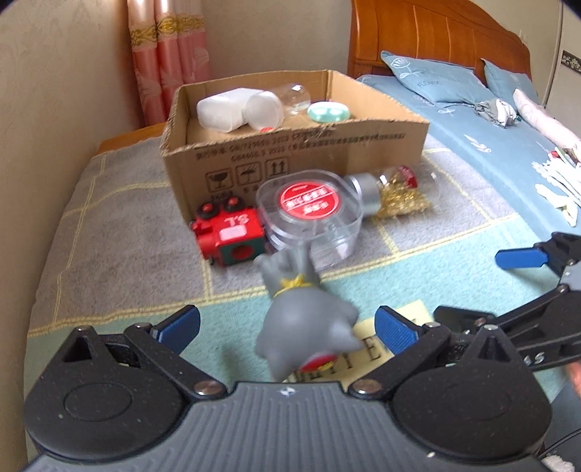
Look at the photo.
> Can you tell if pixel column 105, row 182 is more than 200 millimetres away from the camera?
Yep.
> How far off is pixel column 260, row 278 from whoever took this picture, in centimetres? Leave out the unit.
19.9
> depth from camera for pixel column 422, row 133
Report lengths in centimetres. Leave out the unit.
23.3
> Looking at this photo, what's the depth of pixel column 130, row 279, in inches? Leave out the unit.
7.6
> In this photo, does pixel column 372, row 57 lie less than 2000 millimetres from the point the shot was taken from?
Yep.
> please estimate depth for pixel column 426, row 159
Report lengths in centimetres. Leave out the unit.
32.7
